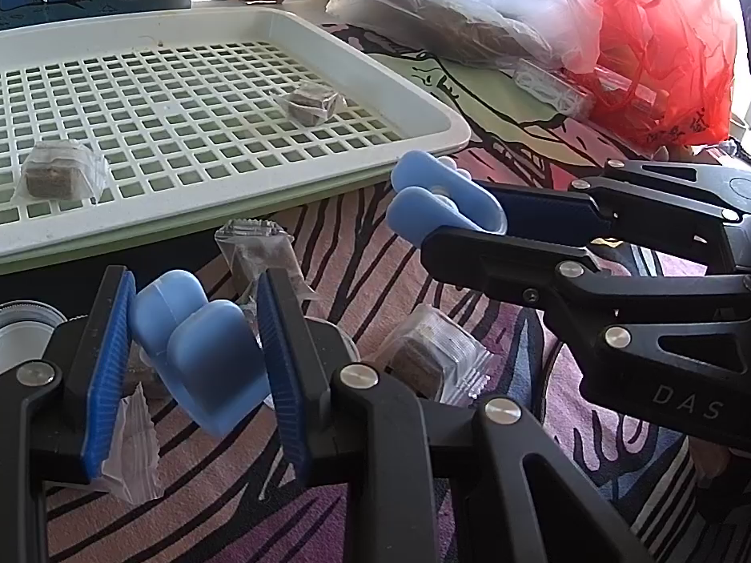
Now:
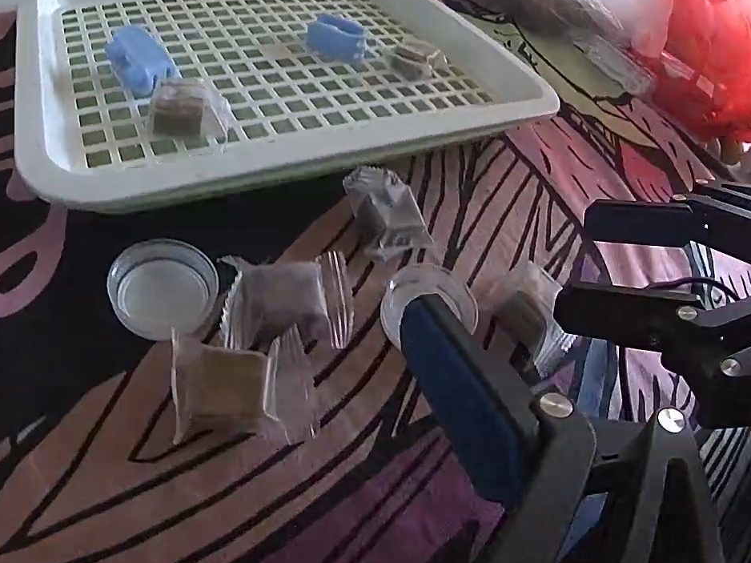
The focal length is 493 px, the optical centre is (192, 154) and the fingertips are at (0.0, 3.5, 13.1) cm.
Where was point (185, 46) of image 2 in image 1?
[78, 108]
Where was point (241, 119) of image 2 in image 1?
[119, 179]
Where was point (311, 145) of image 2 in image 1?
[181, 199]
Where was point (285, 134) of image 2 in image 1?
[162, 190]
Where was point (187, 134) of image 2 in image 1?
[59, 196]
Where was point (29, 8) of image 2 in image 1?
out of view
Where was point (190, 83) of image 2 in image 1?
[62, 146]
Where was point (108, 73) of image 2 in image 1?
[0, 139]
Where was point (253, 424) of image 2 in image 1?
[97, 482]
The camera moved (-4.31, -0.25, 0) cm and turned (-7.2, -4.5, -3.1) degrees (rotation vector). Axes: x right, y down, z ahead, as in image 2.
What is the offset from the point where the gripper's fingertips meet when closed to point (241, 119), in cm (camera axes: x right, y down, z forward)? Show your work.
In image 1: (119, 179)
Lens distortion: small
With the camera's turn undone = (119, 179) rotated by (7.2, 4.5, 3.1) degrees = (159, 114)
Shift in x = 159 - 241 = -82 px
Pixels from centre = 159 - 192 = -33 px
Depth = (focal length × move right - pixels from centre × move ahead) / shift = (493 × (-4.31) - (-33) × 0) / (-82) = (-2124.83 - 0) / (-82) = -2124.83 / (-82) = 25.9 cm
Right of the camera = (x - centre x) × depth / focal length = (241 - 192) × 25.9 / 493 = 2.6 cm
Down from the camera = (y - centre y) × depth / focal length = (119 - 154) × 25.9 / 493 = -1.8 cm
From the fingertips = (right, down, depth) - fingertips = (2.6, -1.8, 25.9) - (0.0, 3.5, 13.1) = (2.6, -5.3, 12.8) cm
Between the fingers? no
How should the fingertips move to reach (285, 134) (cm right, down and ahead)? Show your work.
In image 1: (162, 190)
Lens distortion: small
With the camera's turn undone = (162, 190) rotated by (7.2, 4.5, 3.1) degrees = (201, 127)
Shift in x = 201 - 285 = -84 px
Pixels from centre = 201 - 192 = 9 px
Depth = (focal length × move right - pixels from centre × move ahead) / shift = (493 × (-4.31) - 9 × 0) / (-84) = (-2124.83 - 0) / (-84) = -2124.83 / (-84) = 25.3 cm
Right of the camera = (x - centre x) × depth / focal length = (285 - 192) × 25.3 / 493 = 4.8 cm
Down from the camera = (y - centre y) × depth / focal length = (134 - 154) × 25.3 / 493 = -1.0 cm
From the fingertips = (right, down, depth) - fingertips = (4.8, -1.0, 25.3) - (0.0, 3.5, 13.1) = (4.8, -4.5, 12.2) cm
Between the fingers? no
